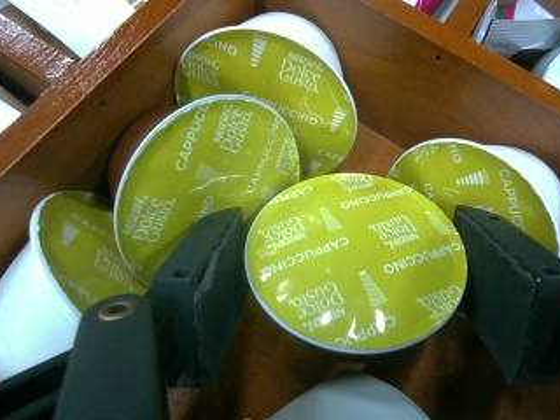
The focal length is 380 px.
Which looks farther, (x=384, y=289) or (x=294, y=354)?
(x=294, y=354)

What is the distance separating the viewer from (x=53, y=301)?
0.07 m

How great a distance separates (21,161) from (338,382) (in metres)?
0.08

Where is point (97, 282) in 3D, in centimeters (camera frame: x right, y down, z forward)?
(-3.7, 1.5, 8.1)

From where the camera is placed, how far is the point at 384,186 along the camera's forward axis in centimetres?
9.0

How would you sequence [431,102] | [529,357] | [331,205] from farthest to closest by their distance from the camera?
1. [431,102]
2. [331,205]
3. [529,357]

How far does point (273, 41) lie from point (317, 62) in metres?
0.01

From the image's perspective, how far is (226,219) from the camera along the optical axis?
0.276 ft

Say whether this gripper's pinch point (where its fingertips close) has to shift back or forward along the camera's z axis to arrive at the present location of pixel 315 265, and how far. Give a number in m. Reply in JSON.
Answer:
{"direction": "back", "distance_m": 0.034}

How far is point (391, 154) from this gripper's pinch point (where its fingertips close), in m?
0.04

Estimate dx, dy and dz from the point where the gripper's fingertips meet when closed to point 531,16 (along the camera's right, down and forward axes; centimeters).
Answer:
(6.9, -7.5, 1.3)

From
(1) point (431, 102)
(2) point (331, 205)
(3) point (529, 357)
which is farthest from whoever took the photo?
(1) point (431, 102)

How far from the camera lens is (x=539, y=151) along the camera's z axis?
102mm

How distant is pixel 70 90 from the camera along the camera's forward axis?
85 millimetres

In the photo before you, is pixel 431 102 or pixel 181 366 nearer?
pixel 181 366

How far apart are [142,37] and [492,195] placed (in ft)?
0.30

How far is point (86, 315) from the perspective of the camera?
0.06 meters

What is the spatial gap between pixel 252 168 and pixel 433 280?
46 mm

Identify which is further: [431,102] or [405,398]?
[431,102]

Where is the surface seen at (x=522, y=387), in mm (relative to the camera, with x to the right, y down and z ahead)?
(56, 41, 83)

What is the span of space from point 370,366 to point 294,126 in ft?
0.25

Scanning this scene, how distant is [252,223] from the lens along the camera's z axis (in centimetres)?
9.4

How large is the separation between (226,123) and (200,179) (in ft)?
0.05

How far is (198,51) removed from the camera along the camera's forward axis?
10.0 cm

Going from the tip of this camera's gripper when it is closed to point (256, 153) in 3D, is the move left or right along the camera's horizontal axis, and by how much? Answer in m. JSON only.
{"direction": "left", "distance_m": 0.025}

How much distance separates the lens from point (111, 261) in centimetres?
8.8

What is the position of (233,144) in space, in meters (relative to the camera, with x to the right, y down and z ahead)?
(-0.011, -0.016, 0.093)
